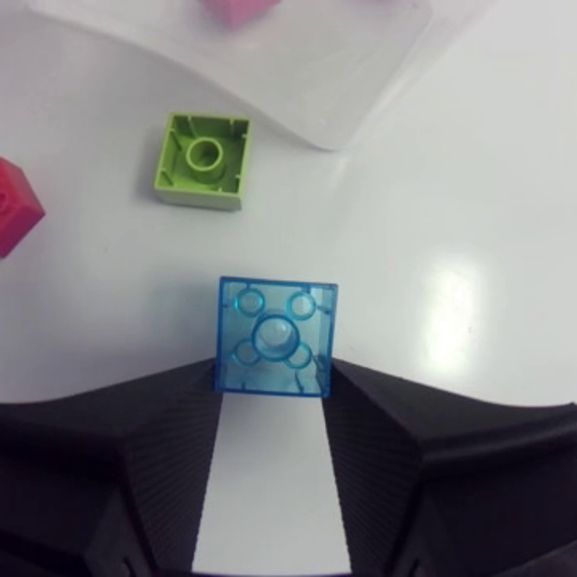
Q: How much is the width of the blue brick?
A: 3.1 cm
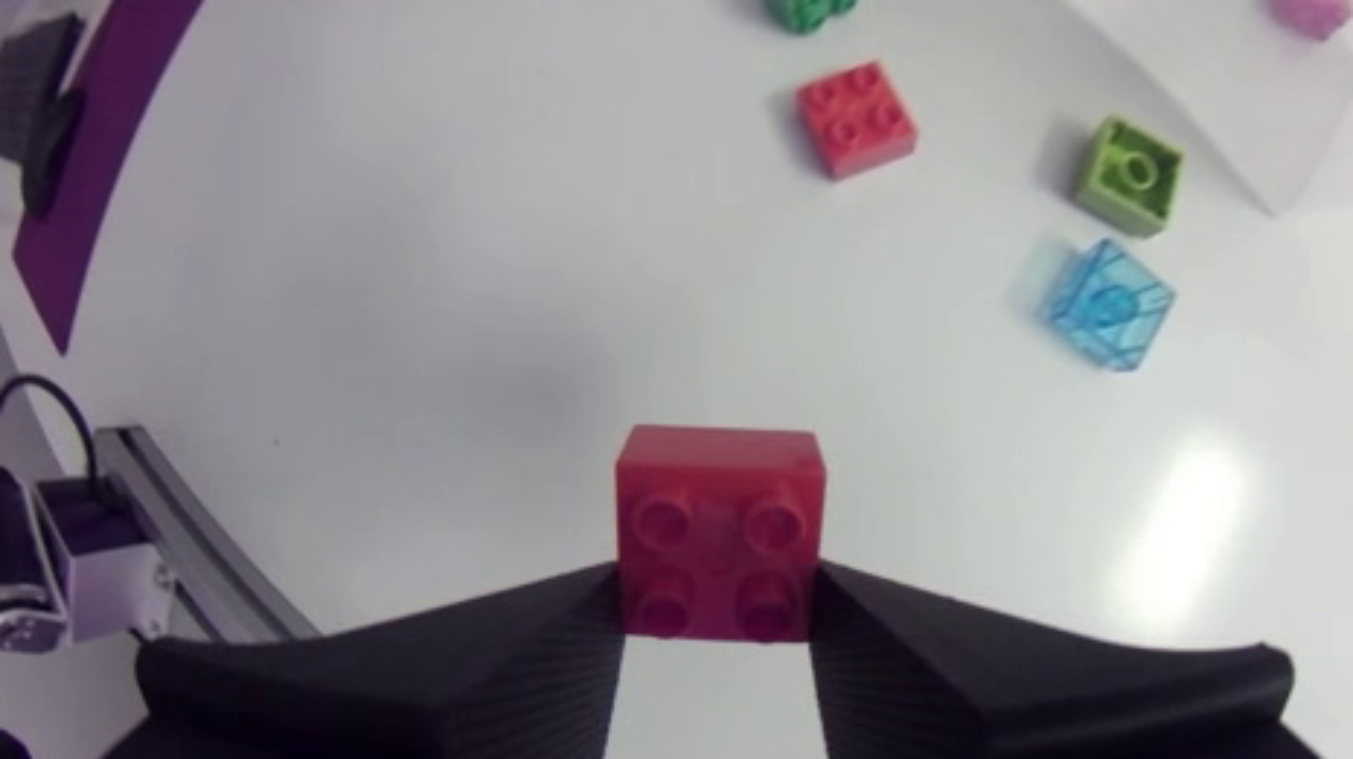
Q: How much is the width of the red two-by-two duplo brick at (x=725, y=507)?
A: 3.0 cm
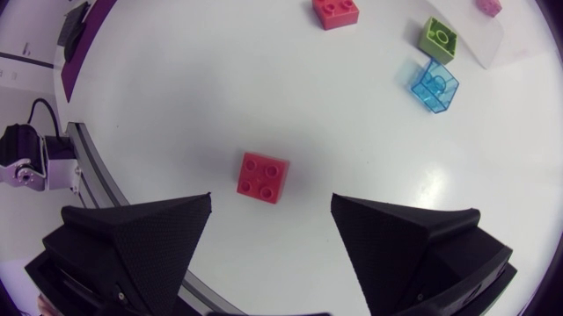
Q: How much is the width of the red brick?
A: 3.3 cm
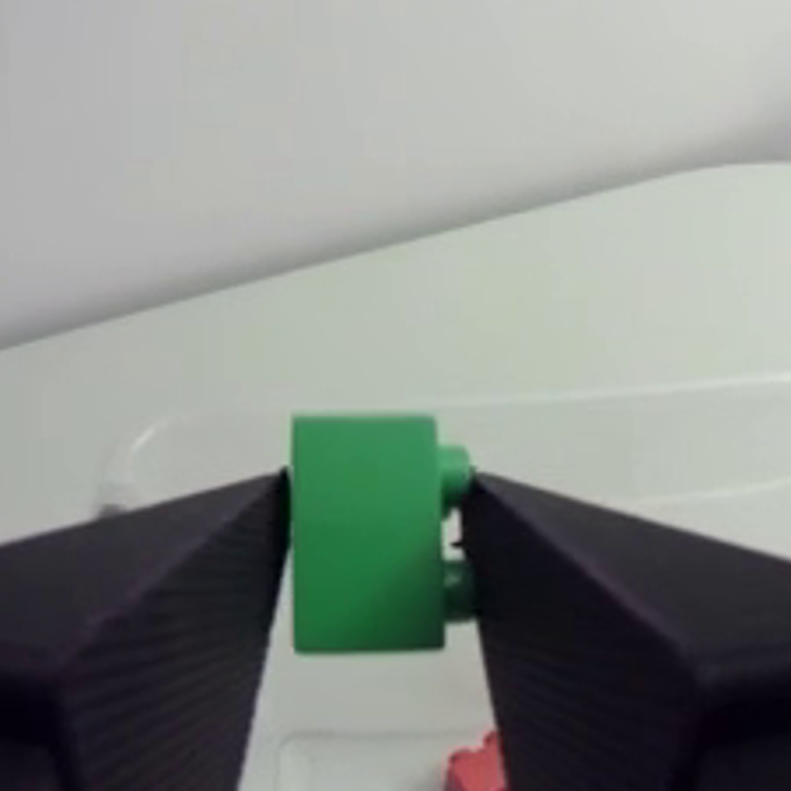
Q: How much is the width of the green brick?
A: 2.0 cm
